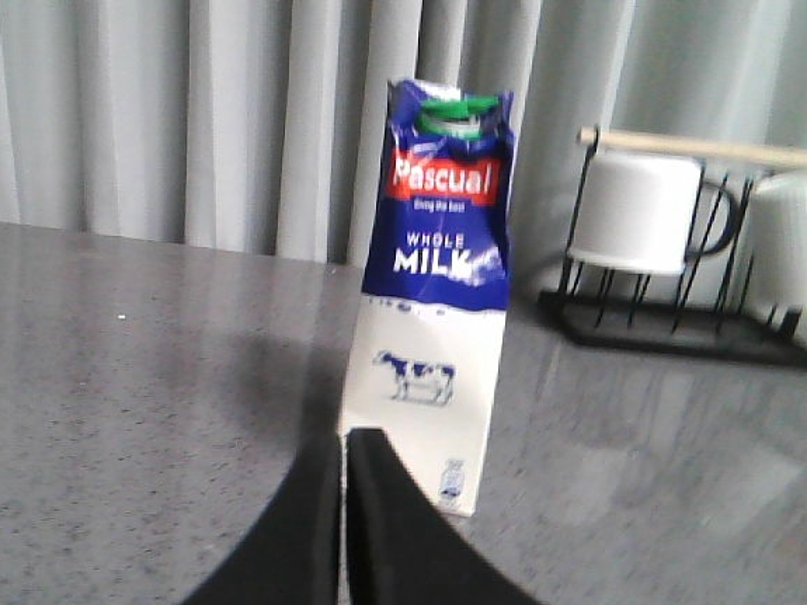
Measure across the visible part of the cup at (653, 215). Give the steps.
Physical size ~ 9.3 cm
Edge pixels: (649, 272), (659, 156)
Size in the image = sqrt((659 - 649)**2 + (272 - 156)**2) = 116 px
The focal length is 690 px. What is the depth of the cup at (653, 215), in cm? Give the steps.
Depth = focal length * physical size / size in the image = 690 * 9.3 / 116 = 55.3 cm
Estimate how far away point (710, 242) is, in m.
0.622
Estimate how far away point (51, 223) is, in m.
0.821
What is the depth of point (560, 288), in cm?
70.9
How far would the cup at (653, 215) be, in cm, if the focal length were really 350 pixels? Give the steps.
Depth = focal length * physical size / size in the image = 350 * 9.3 / 116 = 28.1 cm
